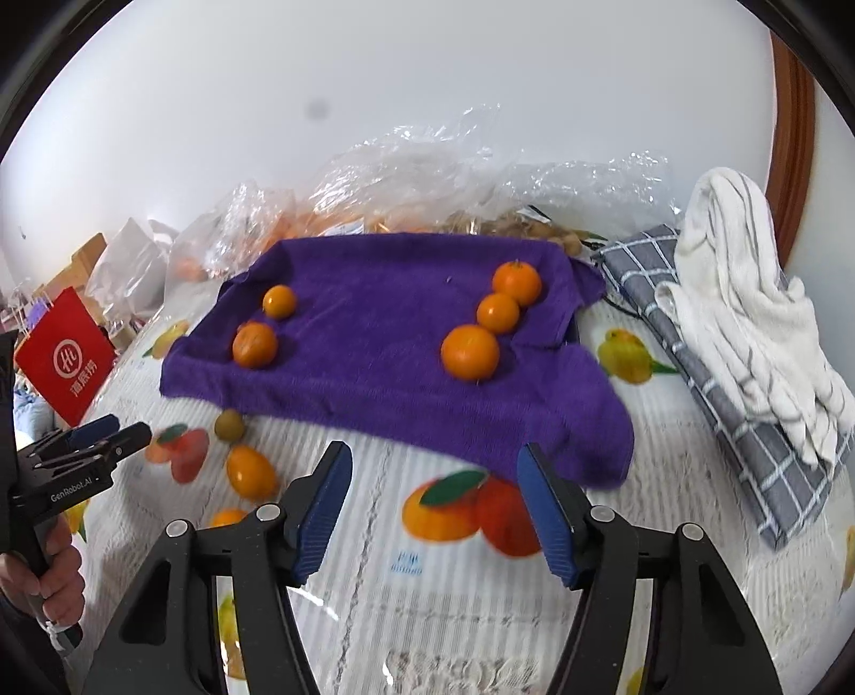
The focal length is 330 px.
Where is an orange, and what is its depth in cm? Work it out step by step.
Pixel: (514, 278)
Edges: (497, 269), (539, 293)
Size in pixels = √((539 - 497)² + (293 - 269)²) = 48 px
Actual size ≈ 4.1 cm
Depth = focal length × actual size / size in pixels = 330 × 4.1 / 48 = 28.2 cm
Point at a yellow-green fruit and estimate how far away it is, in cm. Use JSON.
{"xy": [230, 428], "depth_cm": 20.1}
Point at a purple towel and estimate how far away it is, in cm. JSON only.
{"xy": [357, 360], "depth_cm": 25.0}
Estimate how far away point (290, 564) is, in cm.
6.0
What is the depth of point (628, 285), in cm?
25.4
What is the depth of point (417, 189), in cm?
34.2
